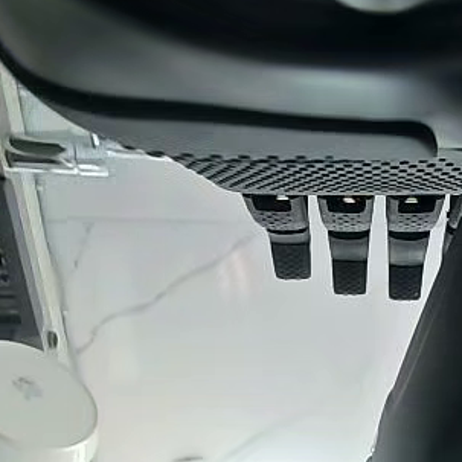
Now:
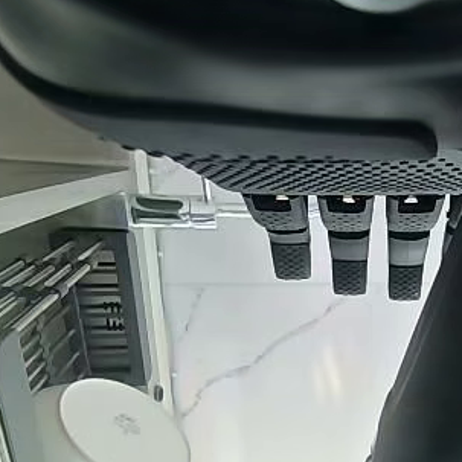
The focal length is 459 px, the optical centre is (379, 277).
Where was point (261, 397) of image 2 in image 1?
[163, 331]
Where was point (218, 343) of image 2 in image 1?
[114, 281]
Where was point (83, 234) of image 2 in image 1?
out of view
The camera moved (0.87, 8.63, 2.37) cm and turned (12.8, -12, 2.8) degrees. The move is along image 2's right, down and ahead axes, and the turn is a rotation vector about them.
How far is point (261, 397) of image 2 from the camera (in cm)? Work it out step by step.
Match in image 1: (163, 331)
Lens distortion: small
Without the rotation = (163, 331) rotated by (-12.8, 12, -2.8) degrees = (269, 440)
Shift in y = 440 - 397 = 43 px
Pixels from centre = 440 - 277 = 163 px
Depth = (focal length * move down - pixels from centre * move ahead) / shift = (459 * 8.63 - 163 * 2.37) / 43 = (3961.17 - 386.31) / 43 = 3574.86 / 43 = 83.1 cm
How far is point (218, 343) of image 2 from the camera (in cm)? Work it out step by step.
Match in image 1: (114, 281)
Lens distortion: small
Without the rotation = (114, 281) rotated by (-12.8, 12, -2.8) degrees = (227, 391)
Shift in y = 391 - 343 = 48 px
Pixels from centre = 391 - 277 = 114 px
Depth = (focal length * move down - pixels from centre * move ahead) / shift = (459 * 8.63 - 114 * 2.37) / 48 = (3961.17 - 270.18) / 48 = 3690.99 / 48 = 76.9 cm
